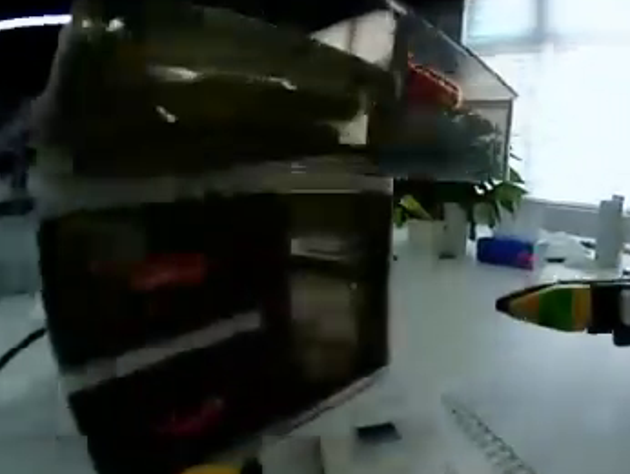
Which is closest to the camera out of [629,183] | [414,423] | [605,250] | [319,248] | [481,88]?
[481,88]

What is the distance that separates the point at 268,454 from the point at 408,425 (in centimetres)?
8.2

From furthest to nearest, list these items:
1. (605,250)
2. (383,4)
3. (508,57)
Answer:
(508,57) > (605,250) > (383,4)

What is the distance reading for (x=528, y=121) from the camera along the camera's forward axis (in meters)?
2.063

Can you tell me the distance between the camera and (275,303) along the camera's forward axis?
209mm

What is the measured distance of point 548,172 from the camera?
1997 mm

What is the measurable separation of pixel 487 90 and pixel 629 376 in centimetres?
25.7

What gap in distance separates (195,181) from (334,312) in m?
0.123

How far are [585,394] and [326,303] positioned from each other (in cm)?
19.6

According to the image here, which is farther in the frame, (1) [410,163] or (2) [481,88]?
(2) [481,88]

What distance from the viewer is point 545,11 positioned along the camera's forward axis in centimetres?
188.0

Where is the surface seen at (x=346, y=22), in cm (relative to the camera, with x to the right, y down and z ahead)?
(0.4, -6.1, 9.8)

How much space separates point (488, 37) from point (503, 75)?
32.9cm

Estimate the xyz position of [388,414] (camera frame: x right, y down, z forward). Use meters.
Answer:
(0.039, 0.102, 0.202)

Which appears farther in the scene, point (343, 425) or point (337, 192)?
point (337, 192)

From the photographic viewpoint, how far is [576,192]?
1873 mm

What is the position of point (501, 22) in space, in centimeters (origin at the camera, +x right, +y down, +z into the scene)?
(110.1, -153.0, 212.0)

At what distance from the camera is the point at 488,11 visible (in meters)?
2.180

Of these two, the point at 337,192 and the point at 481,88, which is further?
the point at 337,192

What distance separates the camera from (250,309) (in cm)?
19.8

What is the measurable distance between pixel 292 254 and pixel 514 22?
2657 mm

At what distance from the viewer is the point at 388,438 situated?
0.179 meters

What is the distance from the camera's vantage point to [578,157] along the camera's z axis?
6.052 feet
